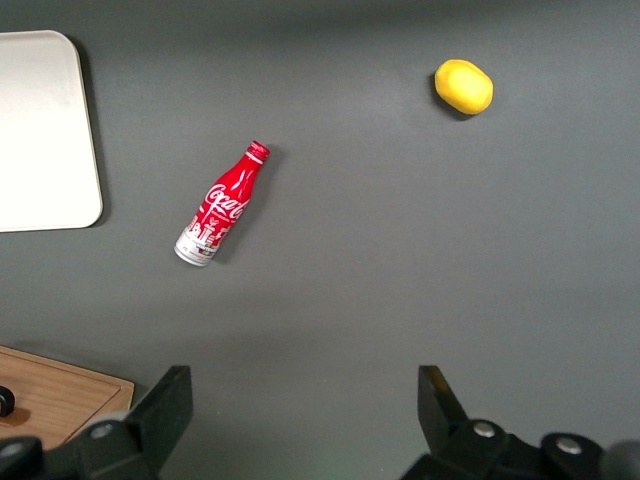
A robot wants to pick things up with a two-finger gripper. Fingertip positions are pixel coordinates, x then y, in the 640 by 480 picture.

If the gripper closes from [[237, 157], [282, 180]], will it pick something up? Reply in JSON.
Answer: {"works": false, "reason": "off_balance"}

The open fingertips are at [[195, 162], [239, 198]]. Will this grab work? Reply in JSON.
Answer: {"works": false, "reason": "finger_hits_object"}

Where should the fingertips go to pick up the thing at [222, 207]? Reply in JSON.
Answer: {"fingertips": [[204, 188], [247, 219]]}

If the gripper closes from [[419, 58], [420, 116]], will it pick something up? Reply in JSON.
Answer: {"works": false, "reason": "misses"}

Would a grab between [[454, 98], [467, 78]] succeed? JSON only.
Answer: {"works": false, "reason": "too_narrow"}

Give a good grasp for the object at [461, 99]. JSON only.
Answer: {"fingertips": [[446, 113], [476, 62]]}

